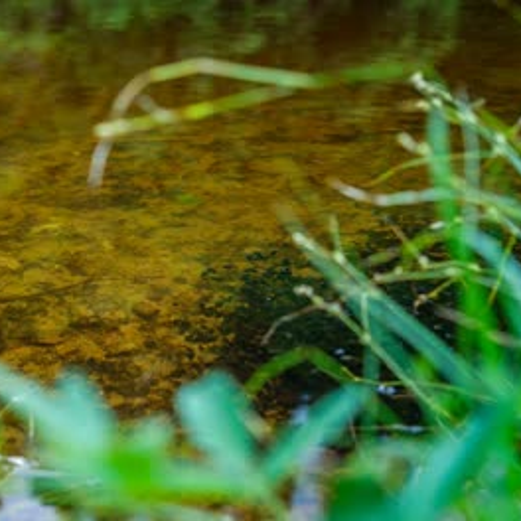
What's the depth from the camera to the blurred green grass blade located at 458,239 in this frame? about 1.0 m
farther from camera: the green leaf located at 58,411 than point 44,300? no
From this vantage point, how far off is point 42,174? about 2.3 m
